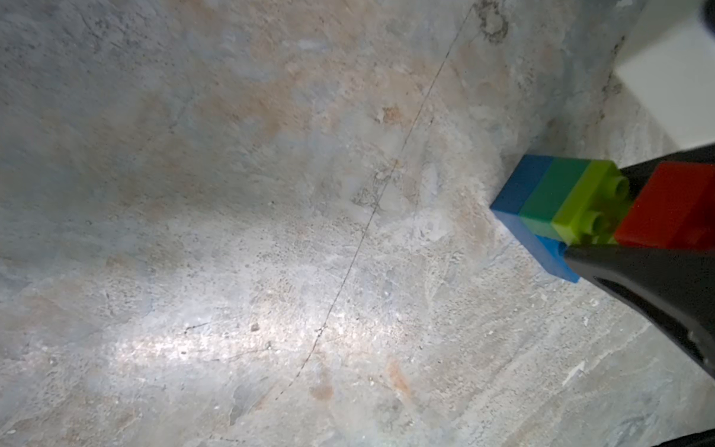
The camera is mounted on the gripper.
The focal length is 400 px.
In terms of distance from the camera, by what margin does the spot at (568, 107) exceed the spot at (172, 364)? Use a full sentence.
Answer: Relative to the camera, the spot at (568, 107) is deeper than the spot at (172, 364) by 58 millimeters.
What's the distance to the spot at (697, 45) from the camera position? Tell me briefly.
Answer: The depth of the spot at (697, 45) is 82 millimeters.
depth of the spot at (357, 142)
Use a full sentence.
Answer: The camera sees the spot at (357, 142) at a depth of 171 millimeters.
From this vantage point, how far off is the spot at (123, 242)? Use a full sentence.
Answer: The distance between the lens and the spot at (123, 242) is 142 millimeters.
